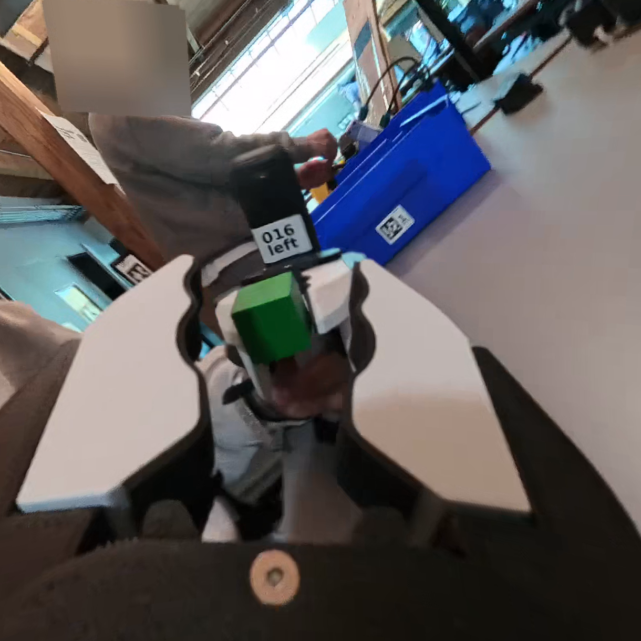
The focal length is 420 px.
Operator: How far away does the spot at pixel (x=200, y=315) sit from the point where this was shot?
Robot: 113.7 cm
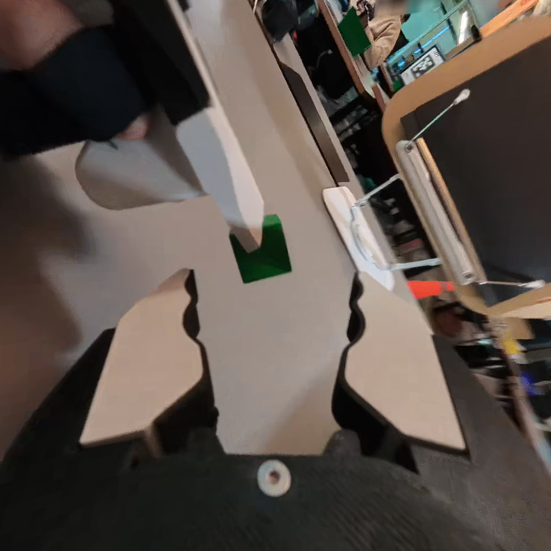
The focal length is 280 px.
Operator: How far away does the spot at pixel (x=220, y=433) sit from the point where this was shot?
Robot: 17.7 cm
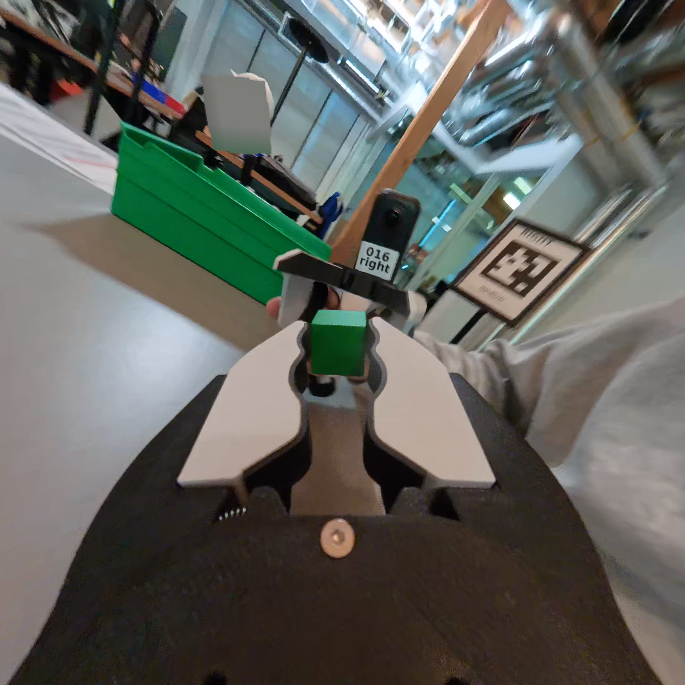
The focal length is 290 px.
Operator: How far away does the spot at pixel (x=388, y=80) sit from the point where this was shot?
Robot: 429.2 cm
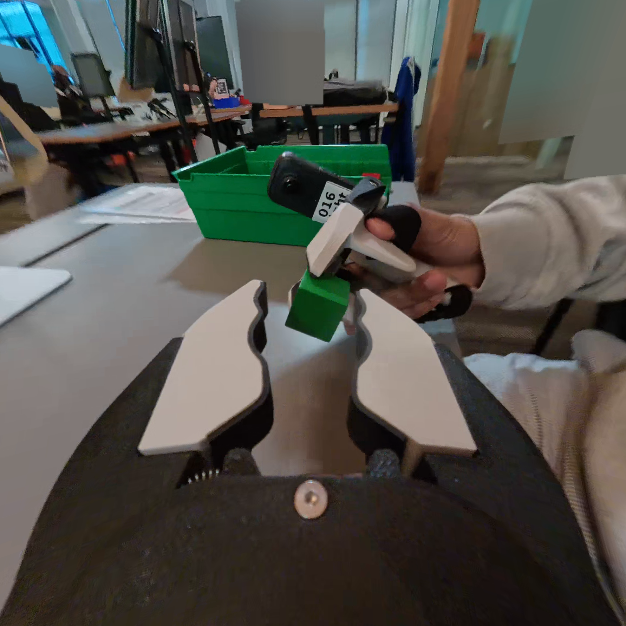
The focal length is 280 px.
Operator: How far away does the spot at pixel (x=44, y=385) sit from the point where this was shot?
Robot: 24.8 cm
